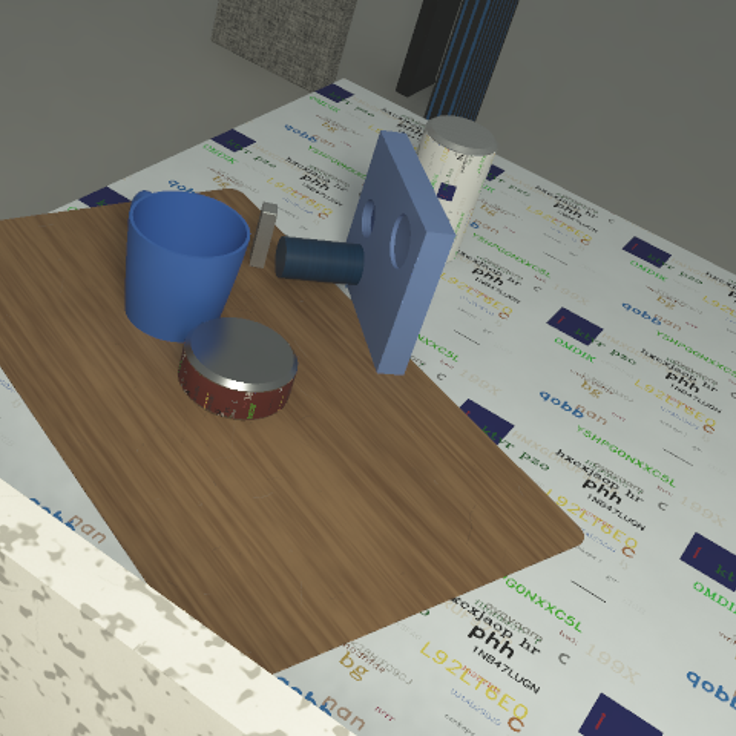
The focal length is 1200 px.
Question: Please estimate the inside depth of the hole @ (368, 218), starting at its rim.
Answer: approximately 8mm

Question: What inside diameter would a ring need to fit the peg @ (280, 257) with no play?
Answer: approximately 35mm

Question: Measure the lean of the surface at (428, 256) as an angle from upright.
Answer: approximately 0°

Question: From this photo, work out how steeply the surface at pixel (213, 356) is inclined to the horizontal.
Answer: approximately 0°

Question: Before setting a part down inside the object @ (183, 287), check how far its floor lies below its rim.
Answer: approximately 76mm

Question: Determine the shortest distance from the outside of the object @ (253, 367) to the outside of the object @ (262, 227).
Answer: approximately 123mm

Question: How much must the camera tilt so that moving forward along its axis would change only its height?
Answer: approximately 54°

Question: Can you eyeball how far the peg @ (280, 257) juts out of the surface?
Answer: approximately 67mm

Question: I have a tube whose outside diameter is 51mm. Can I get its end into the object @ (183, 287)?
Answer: yep

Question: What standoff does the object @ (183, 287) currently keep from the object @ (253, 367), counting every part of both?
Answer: approximately 10mm

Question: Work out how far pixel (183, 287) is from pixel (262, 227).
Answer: approximately 147mm

